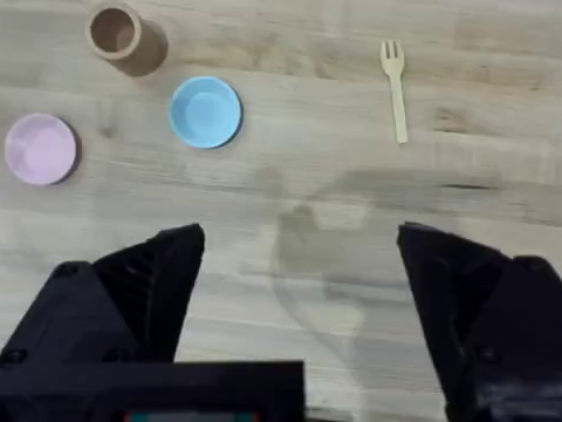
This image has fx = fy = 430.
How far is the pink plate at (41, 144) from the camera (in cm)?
47.9
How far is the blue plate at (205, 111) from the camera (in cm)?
46.6
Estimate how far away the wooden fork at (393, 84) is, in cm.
48.1
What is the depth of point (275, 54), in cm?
48.0
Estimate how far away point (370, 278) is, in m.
0.484
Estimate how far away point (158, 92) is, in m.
0.482
